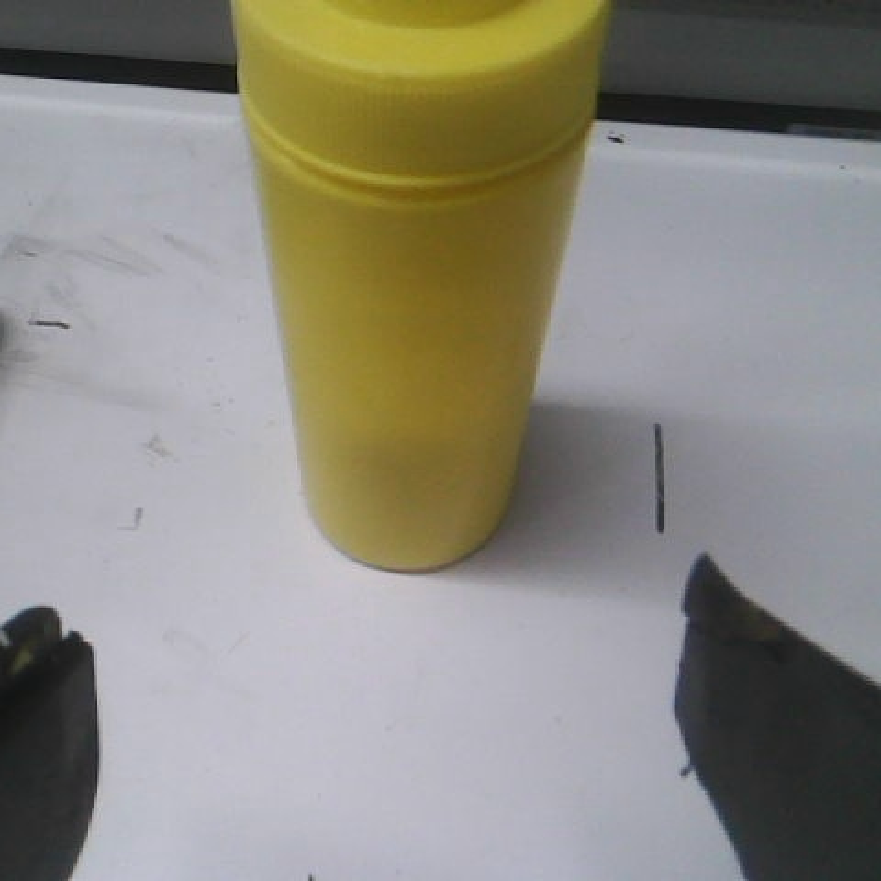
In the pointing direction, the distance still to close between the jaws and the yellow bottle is 0.045 metres.
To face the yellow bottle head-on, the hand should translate 0.005 metres right and 0.064 metres up.
